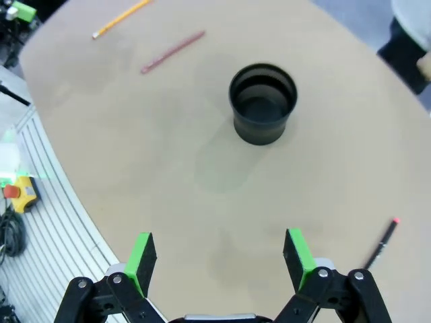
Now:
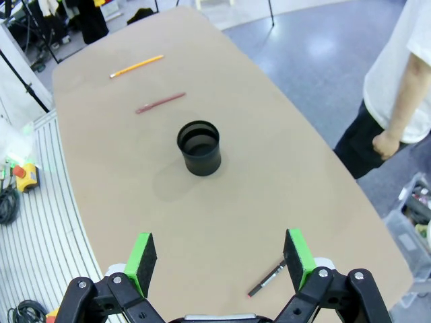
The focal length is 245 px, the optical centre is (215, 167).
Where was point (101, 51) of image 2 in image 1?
[73, 12]
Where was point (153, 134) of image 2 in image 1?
[176, 96]
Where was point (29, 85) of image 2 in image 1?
[0, 82]
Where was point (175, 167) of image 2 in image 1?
[222, 137]
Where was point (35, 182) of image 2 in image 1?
[34, 196]
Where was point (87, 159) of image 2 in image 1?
[89, 154]
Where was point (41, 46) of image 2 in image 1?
[9, 41]
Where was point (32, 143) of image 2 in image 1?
[18, 149]
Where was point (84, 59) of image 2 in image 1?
[54, 28]
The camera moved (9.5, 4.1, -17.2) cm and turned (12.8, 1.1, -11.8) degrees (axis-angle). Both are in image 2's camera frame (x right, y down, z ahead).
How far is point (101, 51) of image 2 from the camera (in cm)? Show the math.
Same point in image 1: (73, 12)
Lens distortion: too large to triangulate
Depth by eye: about 75.1 cm
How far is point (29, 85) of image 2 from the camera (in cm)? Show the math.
Same point in image 1: (0, 82)
Lens distortion: too large to triangulate
Depth by eye: about 85.0 cm
